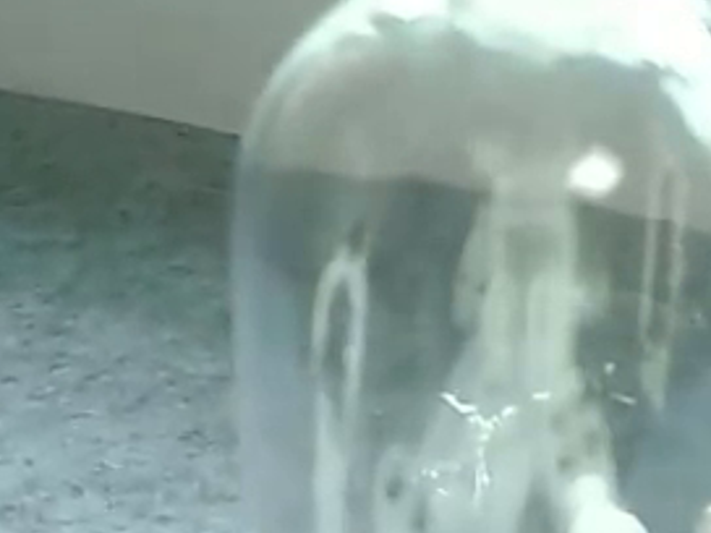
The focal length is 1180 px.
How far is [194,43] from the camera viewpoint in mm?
571

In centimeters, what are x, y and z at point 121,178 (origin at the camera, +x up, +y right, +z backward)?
(3.8, -10.4, -54.1)

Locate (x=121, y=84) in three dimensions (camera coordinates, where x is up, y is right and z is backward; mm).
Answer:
(89, -115, -604)

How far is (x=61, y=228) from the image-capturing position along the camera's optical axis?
1.635 feet

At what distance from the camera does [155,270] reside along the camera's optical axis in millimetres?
465

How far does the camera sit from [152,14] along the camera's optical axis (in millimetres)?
576

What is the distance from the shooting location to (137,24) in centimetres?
58.3

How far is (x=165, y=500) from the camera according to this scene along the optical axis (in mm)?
338

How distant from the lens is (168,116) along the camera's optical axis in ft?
1.963

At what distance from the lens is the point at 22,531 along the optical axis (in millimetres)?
327

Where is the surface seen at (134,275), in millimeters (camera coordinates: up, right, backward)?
(-4, -85, -461)

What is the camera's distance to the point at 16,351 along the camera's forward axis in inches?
16.23
